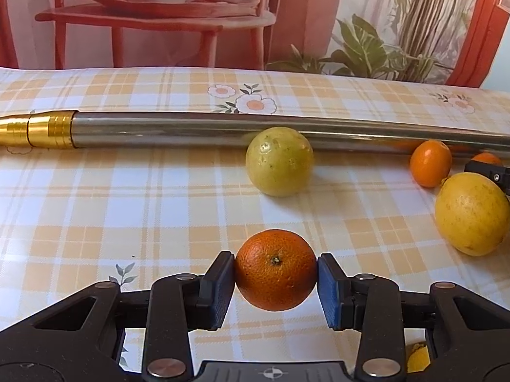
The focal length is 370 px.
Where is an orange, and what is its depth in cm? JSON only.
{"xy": [276, 269], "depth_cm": 12.5}
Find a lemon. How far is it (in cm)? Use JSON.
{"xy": [473, 213], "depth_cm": 20.4}
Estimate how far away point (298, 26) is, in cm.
61.9
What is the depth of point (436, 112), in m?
0.373
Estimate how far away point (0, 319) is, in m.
0.145
